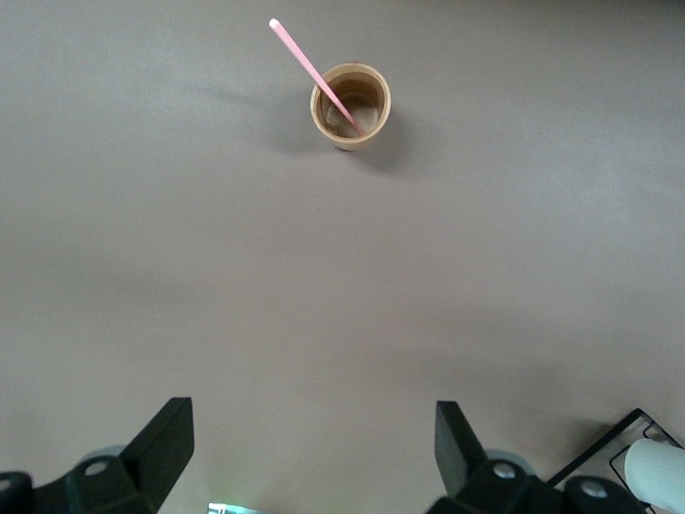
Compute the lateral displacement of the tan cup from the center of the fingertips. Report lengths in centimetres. Right: 3.4 centimeters
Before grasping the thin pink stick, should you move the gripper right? Nope
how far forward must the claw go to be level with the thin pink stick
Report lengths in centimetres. 19.6 centimeters
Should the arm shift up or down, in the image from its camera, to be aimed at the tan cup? Up
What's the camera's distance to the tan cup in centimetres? 48.9 centimeters
